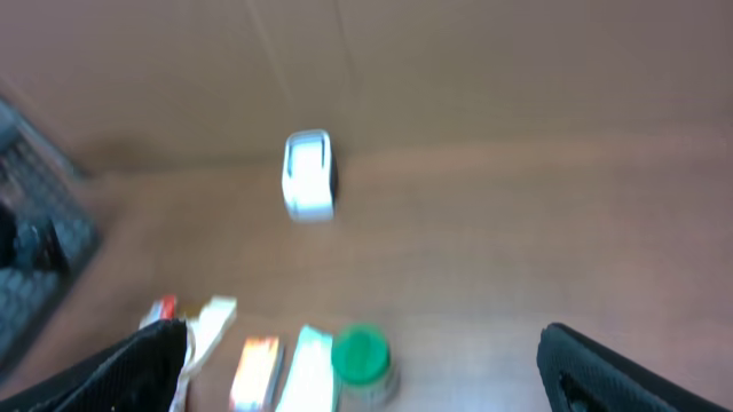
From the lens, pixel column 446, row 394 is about 43.7 cm away.
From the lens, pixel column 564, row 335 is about 8.4 cm away.
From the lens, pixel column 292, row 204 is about 68.4 cm away.
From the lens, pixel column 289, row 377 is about 49.2 cm away.
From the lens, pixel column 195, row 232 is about 74.7 cm away.
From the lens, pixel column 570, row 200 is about 59.4 cm away.
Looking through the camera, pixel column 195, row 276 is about 66.1 cm away.
